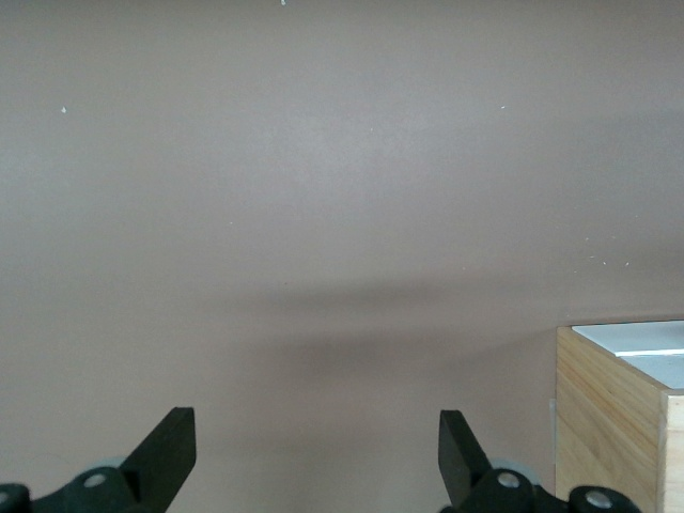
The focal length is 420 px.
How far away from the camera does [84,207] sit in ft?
1.814

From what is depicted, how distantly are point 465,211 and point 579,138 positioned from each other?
0.166m

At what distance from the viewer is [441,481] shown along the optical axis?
59.3 cm

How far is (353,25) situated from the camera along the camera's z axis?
0.504m

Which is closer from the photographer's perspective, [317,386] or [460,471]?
[460,471]

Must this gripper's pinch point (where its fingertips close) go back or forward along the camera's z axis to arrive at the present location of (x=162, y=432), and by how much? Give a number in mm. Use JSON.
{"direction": "back", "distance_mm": 35}

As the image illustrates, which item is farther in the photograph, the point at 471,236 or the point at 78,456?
the point at 78,456

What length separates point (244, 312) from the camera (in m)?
0.566

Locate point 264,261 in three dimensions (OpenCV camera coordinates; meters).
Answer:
(-0.108, 0.000, 0.554)

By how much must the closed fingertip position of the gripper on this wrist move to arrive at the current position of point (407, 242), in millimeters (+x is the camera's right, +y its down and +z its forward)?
(92, -87, 378)

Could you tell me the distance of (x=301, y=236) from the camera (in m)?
0.547

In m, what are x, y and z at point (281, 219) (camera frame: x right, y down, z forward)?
(-0.084, -0.054, 0.545)

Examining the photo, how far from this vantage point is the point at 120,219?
554mm

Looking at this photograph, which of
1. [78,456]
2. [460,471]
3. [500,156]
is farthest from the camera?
[78,456]

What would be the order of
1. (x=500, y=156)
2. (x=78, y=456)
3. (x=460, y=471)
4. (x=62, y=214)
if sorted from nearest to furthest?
1. (x=460, y=471)
2. (x=500, y=156)
3. (x=62, y=214)
4. (x=78, y=456)

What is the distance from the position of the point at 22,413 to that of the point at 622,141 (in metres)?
0.905

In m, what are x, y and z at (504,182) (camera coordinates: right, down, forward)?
(0.203, -0.100, 0.526)

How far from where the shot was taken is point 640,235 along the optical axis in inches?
20.83

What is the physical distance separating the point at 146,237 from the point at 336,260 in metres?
0.257

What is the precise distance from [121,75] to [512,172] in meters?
0.514

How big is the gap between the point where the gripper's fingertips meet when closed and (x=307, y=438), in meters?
0.470

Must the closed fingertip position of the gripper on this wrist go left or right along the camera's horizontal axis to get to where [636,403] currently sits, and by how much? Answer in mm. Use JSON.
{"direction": "right", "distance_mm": 291}

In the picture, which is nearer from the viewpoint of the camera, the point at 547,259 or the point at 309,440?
the point at 547,259

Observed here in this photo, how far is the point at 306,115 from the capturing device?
52.3 cm

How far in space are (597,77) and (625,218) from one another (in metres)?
0.179

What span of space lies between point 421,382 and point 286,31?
48.8 cm

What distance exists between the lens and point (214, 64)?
0.518 metres
